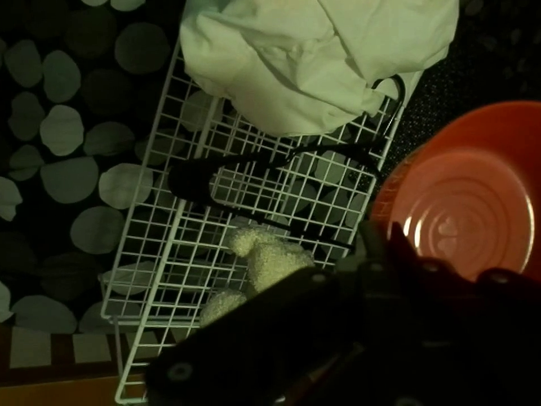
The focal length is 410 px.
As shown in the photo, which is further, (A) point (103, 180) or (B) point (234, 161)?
(A) point (103, 180)

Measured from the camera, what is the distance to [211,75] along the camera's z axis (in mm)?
403

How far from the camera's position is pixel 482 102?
972mm

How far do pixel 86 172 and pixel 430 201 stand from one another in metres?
0.69

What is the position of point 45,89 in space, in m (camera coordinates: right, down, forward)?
(-0.379, -0.191, 0.734)

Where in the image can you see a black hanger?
[192,178]

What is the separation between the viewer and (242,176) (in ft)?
1.51

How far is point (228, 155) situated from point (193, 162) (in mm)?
38

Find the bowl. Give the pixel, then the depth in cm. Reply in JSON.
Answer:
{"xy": [462, 209], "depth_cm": 20.1}

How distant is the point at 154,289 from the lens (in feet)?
1.54

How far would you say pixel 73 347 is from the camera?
80.6cm

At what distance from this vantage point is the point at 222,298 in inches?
18.29

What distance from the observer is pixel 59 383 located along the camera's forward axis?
2.354 ft

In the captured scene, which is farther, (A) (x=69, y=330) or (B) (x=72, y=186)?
(A) (x=69, y=330)

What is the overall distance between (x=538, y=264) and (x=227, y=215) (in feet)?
1.09

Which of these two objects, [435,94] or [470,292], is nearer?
[470,292]

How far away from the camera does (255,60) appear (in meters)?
0.41

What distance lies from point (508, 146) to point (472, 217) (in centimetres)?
3.8

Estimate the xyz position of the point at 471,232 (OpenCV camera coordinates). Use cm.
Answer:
(10.2, 1.5, 20.3)
